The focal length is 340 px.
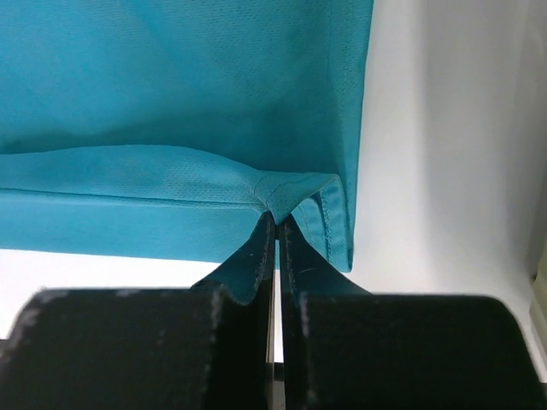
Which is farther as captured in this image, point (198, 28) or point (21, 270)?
point (21, 270)

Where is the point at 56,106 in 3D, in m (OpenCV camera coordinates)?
(-0.129, -0.055, 0.192)

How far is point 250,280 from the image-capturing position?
8.6 cm

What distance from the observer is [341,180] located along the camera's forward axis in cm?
19.0

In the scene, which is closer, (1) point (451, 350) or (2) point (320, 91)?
(1) point (451, 350)

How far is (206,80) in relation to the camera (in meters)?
0.17

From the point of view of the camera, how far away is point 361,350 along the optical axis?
29 millimetres

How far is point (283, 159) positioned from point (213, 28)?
75mm

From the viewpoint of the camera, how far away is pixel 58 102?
7.52 inches

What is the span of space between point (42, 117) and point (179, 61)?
0.320 ft

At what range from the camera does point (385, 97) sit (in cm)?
17.1

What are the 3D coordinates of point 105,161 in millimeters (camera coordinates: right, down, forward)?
(-104, -23, 201)

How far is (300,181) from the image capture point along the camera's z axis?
0.17 metres

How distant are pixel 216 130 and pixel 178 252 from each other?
0.09 meters

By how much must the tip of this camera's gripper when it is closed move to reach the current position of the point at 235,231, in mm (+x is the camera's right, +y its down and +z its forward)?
(-24, 3, 61)

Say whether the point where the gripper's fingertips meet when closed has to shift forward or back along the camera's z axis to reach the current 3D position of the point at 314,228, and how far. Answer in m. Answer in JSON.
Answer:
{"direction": "forward", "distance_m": 0.048}

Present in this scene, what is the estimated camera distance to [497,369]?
0.03 meters

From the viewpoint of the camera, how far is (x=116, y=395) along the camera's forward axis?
2.7cm

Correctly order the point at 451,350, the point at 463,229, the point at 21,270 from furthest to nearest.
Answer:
the point at 21,270 → the point at 463,229 → the point at 451,350

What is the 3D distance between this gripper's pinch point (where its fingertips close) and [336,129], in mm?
70

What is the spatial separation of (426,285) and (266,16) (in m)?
0.19

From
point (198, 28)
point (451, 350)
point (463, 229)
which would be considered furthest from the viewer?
point (463, 229)

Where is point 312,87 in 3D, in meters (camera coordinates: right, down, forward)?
(0.019, -0.057, 0.168)

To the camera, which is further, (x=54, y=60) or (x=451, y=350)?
(x=54, y=60)

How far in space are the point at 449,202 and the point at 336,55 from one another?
10.6 centimetres

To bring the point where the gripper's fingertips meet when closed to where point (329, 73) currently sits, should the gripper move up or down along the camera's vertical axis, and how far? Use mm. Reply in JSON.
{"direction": "up", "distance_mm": 80}

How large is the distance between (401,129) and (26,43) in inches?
8.14
